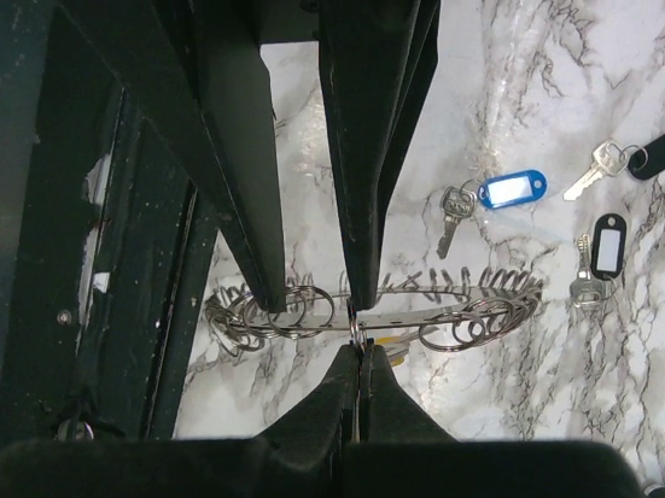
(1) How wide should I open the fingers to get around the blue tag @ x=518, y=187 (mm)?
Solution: 21 mm
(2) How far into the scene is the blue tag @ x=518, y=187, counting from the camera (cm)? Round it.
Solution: 34 cm
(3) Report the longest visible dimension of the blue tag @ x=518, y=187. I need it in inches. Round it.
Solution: 2 in
